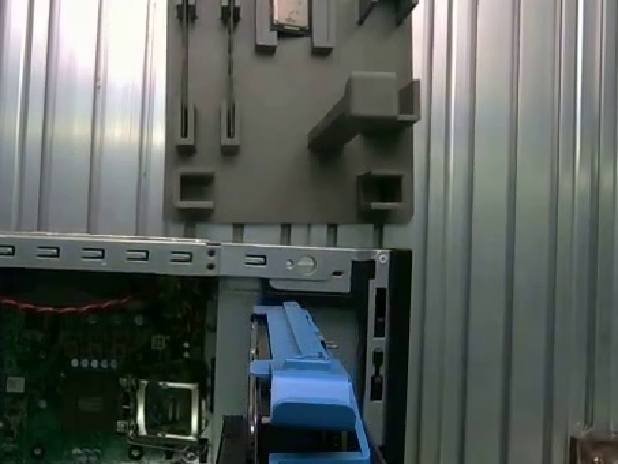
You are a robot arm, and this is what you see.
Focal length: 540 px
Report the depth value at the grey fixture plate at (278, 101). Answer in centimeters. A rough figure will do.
45 centimeters
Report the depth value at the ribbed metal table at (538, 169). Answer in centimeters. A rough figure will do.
50 centimeters
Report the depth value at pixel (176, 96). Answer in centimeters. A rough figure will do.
43 centimeters
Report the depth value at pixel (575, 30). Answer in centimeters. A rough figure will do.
51 centimeters
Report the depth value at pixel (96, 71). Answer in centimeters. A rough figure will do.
43 centimeters
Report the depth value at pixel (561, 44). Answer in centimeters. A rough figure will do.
50 centimeters
